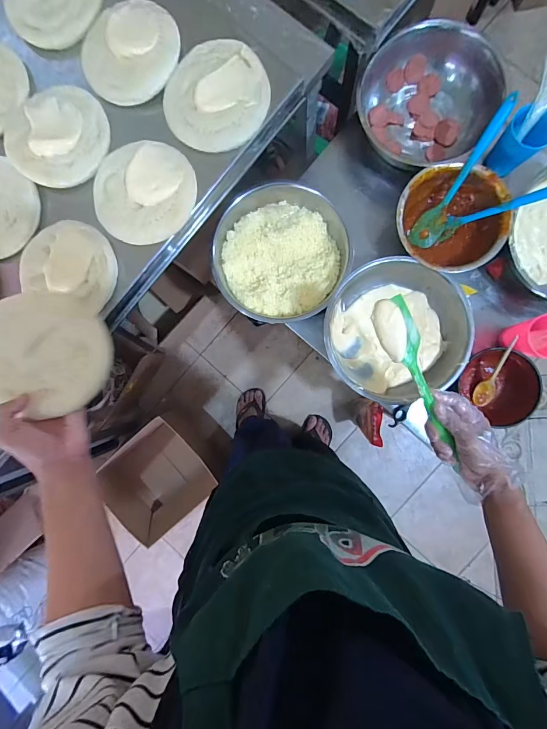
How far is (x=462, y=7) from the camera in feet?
3.775

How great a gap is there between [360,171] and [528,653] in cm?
81.4

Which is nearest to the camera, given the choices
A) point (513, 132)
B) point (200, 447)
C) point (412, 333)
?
point (412, 333)

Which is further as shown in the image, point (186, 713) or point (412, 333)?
point (412, 333)

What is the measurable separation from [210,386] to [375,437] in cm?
62.3

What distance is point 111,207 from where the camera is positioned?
0.498 m

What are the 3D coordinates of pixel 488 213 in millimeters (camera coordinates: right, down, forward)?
(393, -277, 635)

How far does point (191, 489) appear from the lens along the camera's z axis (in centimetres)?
109.9

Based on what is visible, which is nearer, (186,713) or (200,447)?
(186,713)

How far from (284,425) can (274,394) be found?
11.9cm

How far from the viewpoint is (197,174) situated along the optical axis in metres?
0.503

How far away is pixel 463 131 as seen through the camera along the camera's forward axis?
0.684 metres

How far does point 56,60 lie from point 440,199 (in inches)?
26.77

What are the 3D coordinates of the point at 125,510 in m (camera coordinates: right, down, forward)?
(-0.541, 0.535, 1.269)

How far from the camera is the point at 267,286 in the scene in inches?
26.83

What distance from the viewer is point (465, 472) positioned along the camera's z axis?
0.483 metres

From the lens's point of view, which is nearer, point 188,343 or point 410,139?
point 410,139

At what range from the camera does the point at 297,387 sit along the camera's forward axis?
4.167 feet

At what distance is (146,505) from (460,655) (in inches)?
50.48

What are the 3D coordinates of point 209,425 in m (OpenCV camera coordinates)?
(-0.249, 0.237, 1.349)

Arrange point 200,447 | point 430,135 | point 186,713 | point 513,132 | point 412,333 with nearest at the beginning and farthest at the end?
point 186,713, point 412,333, point 513,132, point 430,135, point 200,447

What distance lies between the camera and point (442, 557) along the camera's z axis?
1.263 meters

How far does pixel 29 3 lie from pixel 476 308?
904mm
